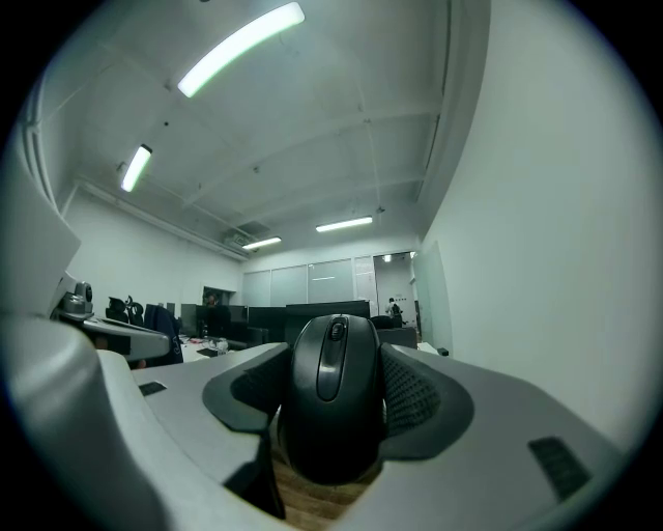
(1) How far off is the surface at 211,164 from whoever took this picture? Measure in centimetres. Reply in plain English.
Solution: The surface at 211,164 appears at a camera distance of 245.6 cm.
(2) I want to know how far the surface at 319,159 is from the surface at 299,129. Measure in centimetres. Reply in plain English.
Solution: Measured in 3D, the distance from the surface at 319,159 to the surface at 299,129 is 85.5 cm.
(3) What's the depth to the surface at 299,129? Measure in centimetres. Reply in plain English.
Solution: The distance from the camera to the surface at 299,129 is 211.4 cm.
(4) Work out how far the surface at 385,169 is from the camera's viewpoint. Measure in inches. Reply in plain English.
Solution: The camera sees the surface at 385,169 at a depth of 127.4 in.
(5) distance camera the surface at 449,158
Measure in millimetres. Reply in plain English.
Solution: The camera is separated from the surface at 449,158 by 2139 mm.
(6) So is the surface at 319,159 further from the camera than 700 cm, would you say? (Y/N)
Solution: N.
